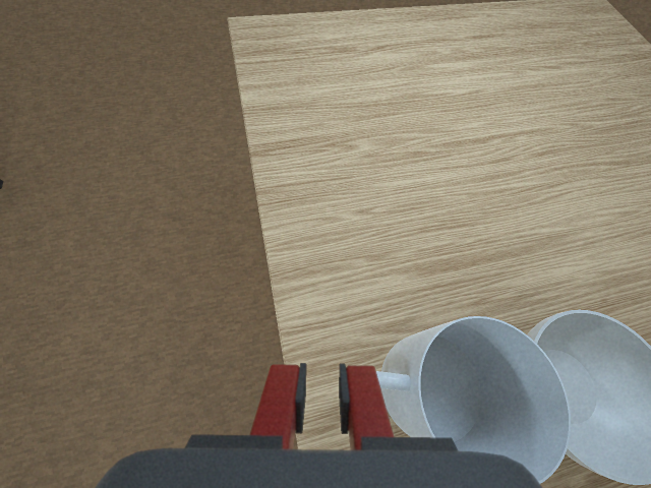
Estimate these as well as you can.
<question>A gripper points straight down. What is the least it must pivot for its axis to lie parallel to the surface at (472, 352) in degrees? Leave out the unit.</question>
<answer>2</answer>
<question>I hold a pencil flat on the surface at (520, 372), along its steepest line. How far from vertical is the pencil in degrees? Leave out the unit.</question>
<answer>0</answer>
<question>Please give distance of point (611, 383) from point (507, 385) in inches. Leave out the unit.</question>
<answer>5.0</answer>
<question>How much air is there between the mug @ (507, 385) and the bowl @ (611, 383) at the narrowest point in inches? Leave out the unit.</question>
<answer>0.7</answer>
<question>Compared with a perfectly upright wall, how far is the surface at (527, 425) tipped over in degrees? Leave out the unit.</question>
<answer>0</answer>
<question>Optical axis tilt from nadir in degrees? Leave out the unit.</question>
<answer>24</answer>
